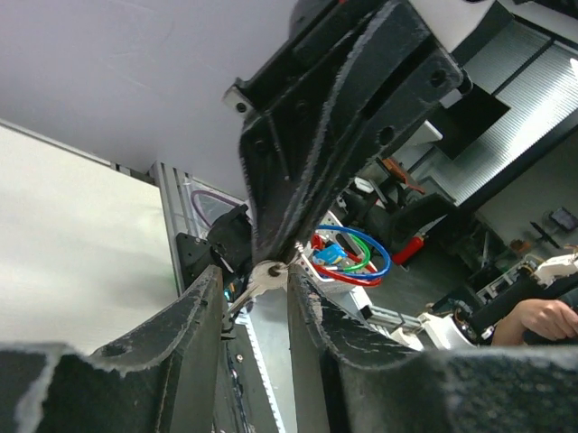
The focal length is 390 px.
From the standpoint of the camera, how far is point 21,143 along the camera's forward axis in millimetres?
555

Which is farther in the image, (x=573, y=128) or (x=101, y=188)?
(x=573, y=128)

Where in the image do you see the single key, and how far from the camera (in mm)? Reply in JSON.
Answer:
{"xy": [265, 277], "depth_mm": 165}

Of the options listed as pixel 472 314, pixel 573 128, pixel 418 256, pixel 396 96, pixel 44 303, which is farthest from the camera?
pixel 418 256

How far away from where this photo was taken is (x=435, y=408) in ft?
0.11

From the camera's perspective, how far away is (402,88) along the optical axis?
0.578ft

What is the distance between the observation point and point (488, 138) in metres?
4.29

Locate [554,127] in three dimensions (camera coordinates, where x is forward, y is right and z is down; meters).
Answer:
(3.995, 2.587, -0.869)

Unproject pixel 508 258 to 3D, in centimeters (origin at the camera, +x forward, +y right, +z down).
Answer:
(474.5, 254.8, 49.2)

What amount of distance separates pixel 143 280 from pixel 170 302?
0.05 meters

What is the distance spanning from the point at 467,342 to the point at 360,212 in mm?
2526

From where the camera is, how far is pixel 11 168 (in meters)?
0.51

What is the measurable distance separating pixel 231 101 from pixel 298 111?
0.04 metres

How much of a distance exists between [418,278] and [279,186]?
4479 millimetres

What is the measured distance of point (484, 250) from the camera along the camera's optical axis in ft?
16.17

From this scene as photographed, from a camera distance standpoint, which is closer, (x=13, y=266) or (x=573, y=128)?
(x=13, y=266)

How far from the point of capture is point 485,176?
425.1 centimetres

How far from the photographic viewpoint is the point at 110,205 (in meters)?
0.60
